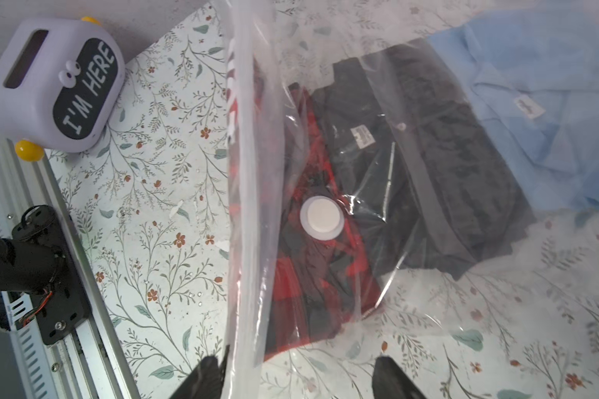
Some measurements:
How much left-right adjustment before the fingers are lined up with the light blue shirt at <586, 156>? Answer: The left/right displacement of the light blue shirt at <586, 156> relative to the tool tip is 34.4cm right.
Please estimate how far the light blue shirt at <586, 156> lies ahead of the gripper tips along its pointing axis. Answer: For the fingertips to be even with the light blue shirt at <586, 156>, the arm must advance 25.1cm.
